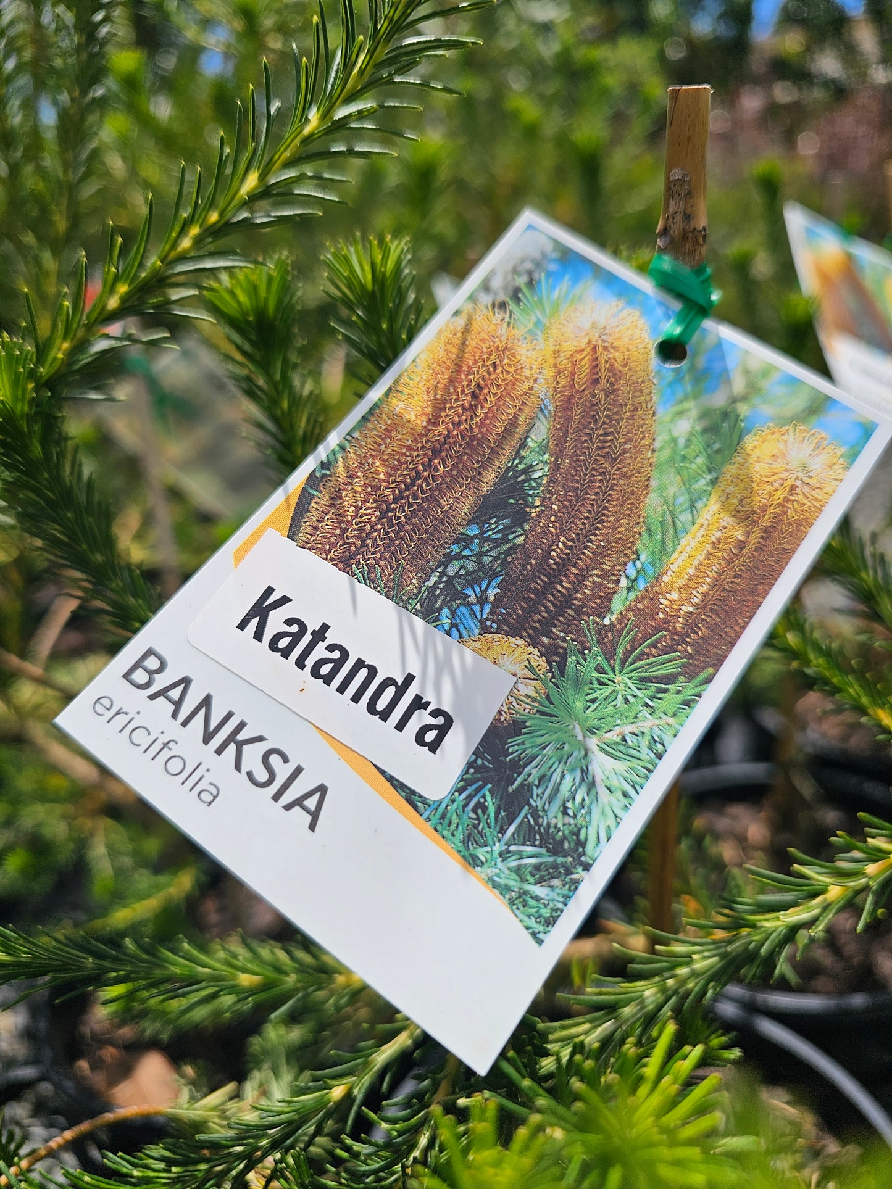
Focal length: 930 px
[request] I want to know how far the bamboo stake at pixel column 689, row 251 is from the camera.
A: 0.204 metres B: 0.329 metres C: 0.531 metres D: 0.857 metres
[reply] A
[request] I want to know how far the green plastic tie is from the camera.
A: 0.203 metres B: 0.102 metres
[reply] A
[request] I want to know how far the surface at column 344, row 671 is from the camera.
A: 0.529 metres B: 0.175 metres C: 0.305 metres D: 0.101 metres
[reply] B
